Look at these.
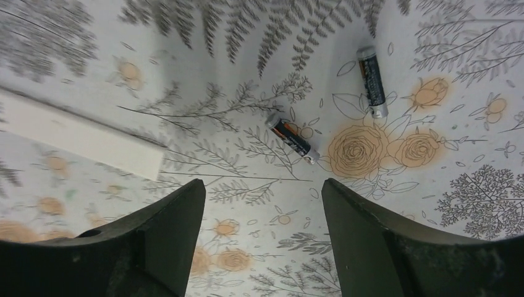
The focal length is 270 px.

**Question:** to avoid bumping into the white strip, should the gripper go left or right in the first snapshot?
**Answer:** Right

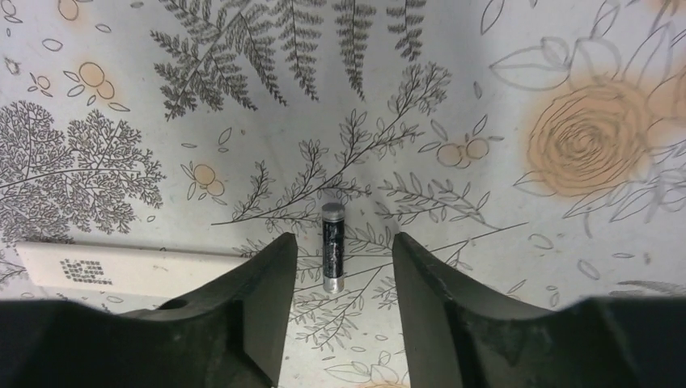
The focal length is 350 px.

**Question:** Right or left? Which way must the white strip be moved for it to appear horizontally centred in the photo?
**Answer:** Right

